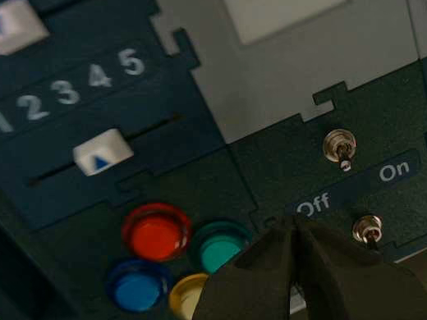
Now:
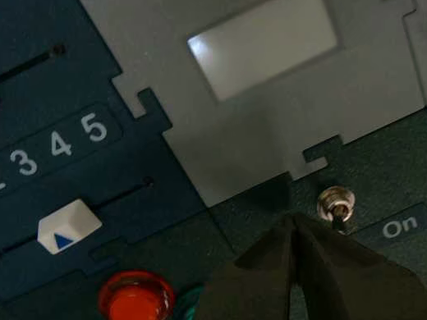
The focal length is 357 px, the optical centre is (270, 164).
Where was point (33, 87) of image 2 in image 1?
[80, 21]
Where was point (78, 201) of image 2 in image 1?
[114, 130]
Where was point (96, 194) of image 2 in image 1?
[129, 126]
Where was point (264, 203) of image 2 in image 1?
[276, 142]
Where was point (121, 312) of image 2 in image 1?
[143, 241]
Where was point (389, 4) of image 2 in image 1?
out of view
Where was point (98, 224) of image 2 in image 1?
[131, 153]
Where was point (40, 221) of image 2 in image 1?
[75, 149]
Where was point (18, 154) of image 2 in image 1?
[60, 84]
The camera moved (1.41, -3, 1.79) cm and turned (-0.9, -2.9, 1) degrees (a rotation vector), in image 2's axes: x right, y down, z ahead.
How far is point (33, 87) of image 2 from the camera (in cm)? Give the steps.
Match in image 1: (80, 21)
Lens distortion: small
Without the rotation = (80, 21) rotated by (0.9, 2.9, -1) degrees = (99, 21)
Disparity in x = 99 - 33 = 66 px
Pixels from centre = 99 - 270 = -171 px
Depth = (focal length * move right - pixels from centre * move ahead) / disparity = (357 * 1.41 - (-171) * 1.79) / 66 = (503.37 - (-306.09)) / 66 = 809.46 / 66 = 12.3 cm
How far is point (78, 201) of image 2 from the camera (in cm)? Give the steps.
Match in image 1: (114, 130)
Lens distortion: small
Without the rotation = (114, 130) rotated by (0.9, 2.9, -1) degrees = (134, 128)
Disparity in y = 128 - 201 = -73 px
Pixels from centre = 128 - 164 = -36 px
Depth = (focal length * move down - pixels from centre * move ahead) / disparity = (357 * (-3) - (-36) * 1.79) / (-73) = (-1071 - (-64.44)) / (-73) = -1006.56 / (-73) = 13.8 cm
